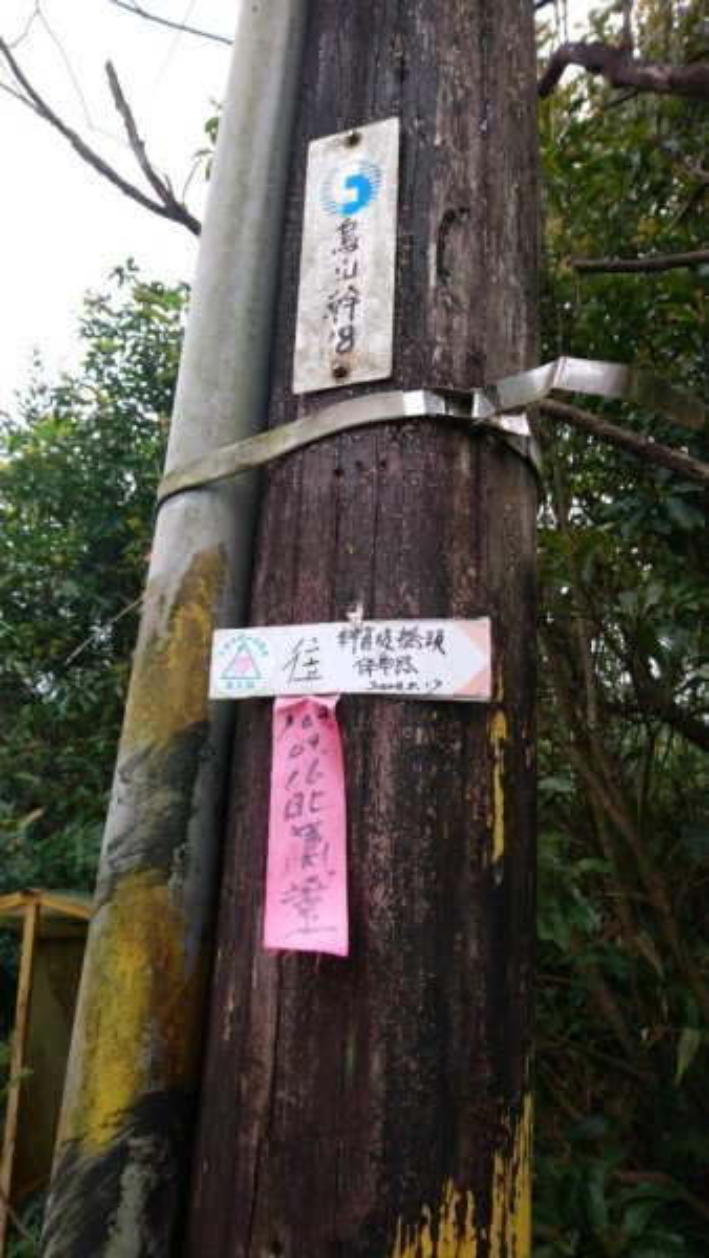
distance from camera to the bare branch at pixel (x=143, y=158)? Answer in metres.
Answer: It's about 1.84 m away.
